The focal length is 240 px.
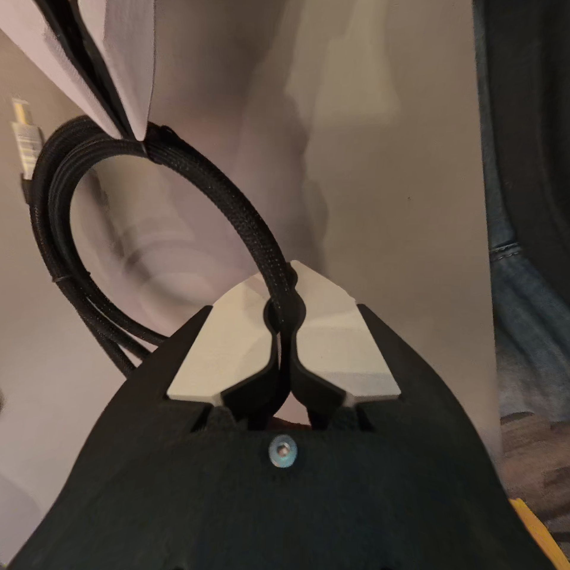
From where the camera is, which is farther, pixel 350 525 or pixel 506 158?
pixel 506 158

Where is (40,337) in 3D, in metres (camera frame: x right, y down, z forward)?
(-0.187, 0.040, 0.183)

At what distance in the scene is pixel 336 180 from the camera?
157 mm

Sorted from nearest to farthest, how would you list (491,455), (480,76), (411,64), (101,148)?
(101,148), (411,64), (480,76), (491,455)

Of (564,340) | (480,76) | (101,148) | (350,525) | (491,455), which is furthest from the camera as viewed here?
(491,455)

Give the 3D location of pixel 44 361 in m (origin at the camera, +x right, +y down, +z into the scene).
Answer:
(-0.191, 0.061, 0.190)

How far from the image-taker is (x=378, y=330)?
0.272 ft

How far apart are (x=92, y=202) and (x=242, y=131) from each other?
0.11m

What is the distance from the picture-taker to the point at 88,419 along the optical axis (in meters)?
0.21

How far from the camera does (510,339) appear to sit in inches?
9.33

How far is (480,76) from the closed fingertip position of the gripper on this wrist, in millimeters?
199

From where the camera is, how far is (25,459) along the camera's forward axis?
22.4 centimetres

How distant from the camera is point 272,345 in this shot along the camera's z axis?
7.7 cm

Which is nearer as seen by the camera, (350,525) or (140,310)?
(350,525)

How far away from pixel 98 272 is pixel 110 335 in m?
0.06

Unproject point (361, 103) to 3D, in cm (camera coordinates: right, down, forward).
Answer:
(4.6, -10.9, 14.3)

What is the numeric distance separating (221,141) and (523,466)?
214.7 centimetres

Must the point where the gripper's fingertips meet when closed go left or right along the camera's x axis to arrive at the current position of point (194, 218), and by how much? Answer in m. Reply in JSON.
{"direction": "left", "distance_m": 0.061}

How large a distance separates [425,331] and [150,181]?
9.17 inches

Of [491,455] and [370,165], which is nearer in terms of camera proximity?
[370,165]

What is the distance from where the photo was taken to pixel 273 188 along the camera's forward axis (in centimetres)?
15.7

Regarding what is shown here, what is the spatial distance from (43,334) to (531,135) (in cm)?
38.5

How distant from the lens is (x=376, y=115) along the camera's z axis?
0.15 metres

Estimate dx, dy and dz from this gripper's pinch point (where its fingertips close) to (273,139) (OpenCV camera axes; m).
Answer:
(-0.007, -0.079, 0.005)

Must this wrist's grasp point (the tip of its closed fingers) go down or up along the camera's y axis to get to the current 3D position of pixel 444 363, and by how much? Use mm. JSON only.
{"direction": "down", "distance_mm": 80}

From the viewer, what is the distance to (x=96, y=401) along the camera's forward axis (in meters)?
0.21

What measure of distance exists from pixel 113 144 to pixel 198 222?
0.07 metres
